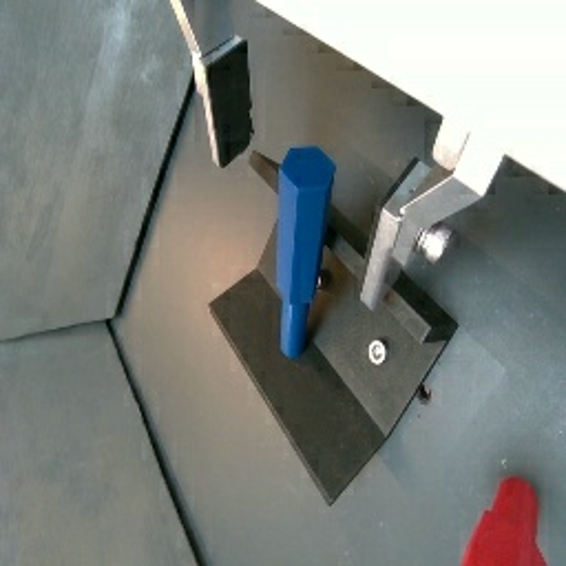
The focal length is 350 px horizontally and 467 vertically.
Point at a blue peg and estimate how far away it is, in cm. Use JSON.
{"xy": [308, 173], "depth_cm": 13.4}
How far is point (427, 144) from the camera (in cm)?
18.3
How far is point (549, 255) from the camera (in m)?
0.149
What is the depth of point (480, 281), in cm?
16.5
